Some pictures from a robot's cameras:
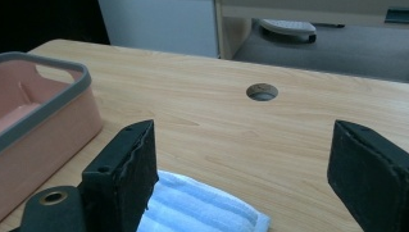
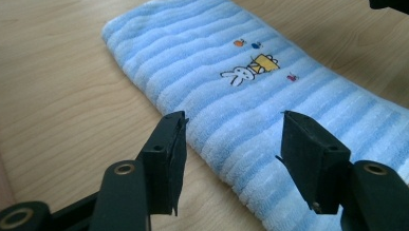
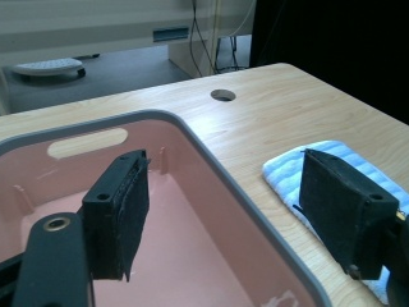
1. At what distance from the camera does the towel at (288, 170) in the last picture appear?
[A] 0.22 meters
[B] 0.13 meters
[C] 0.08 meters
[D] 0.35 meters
[D]
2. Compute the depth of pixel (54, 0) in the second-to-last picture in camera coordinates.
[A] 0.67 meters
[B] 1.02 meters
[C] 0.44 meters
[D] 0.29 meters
[D]
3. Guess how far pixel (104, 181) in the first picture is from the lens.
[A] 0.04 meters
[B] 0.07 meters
[B]
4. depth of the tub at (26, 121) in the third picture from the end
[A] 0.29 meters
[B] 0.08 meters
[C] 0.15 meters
[A]
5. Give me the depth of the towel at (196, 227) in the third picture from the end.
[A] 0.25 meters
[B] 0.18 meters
[A]
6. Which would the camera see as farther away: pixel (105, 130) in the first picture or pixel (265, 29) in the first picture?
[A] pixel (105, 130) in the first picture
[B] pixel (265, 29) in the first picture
[B]
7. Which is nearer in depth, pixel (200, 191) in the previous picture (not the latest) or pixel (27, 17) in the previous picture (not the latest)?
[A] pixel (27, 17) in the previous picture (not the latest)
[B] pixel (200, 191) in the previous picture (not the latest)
[B]
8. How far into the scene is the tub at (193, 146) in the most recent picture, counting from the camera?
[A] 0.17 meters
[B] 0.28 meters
[B]
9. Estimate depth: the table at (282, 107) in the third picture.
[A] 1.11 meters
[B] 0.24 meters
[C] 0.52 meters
[C]
